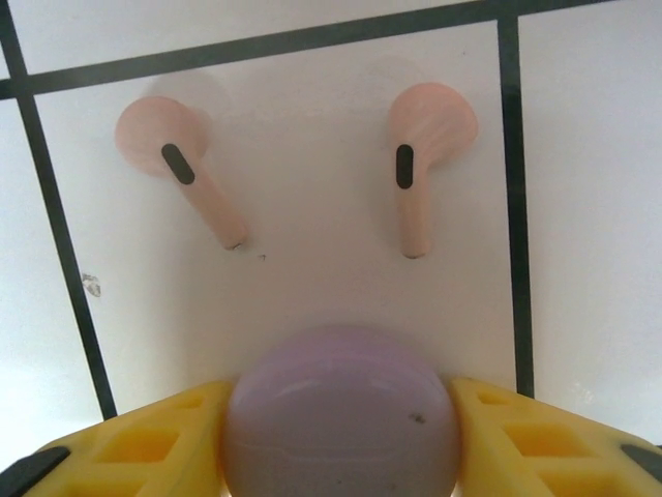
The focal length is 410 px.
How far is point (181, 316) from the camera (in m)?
0.094
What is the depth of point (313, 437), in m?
0.076
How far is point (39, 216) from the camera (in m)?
0.091
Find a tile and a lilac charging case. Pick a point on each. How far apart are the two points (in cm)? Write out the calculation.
Tile: pixel (592, 59), depth ≈ 7.8 cm
Lilac charging case: pixel (341, 413), depth ≈ 7.5 cm
Offset across the image ≈ 8.3 cm
Depth offset = 7.8 - 7.5 = 0.3 cm
Total distance = √(offset across the image² + depth offset²) = √(8.3² + 0.3²) = 8.3 cm
